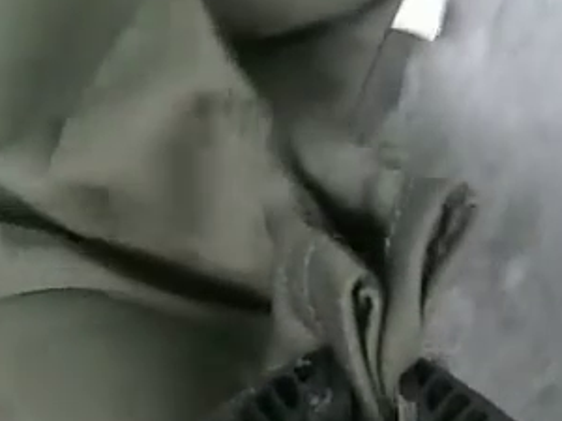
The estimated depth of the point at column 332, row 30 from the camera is 235 mm.
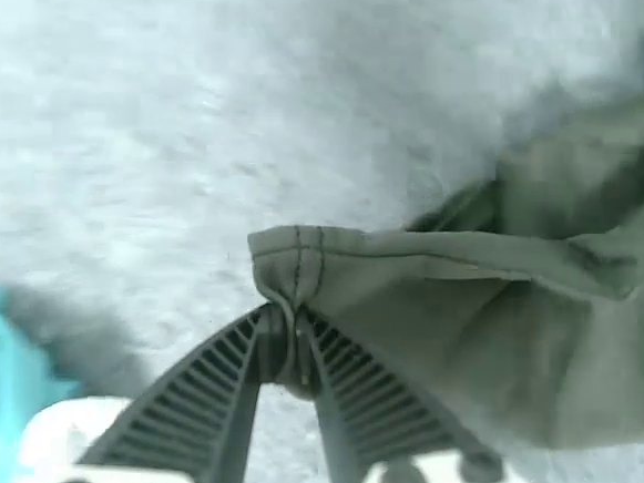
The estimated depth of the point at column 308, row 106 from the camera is 252 mm.
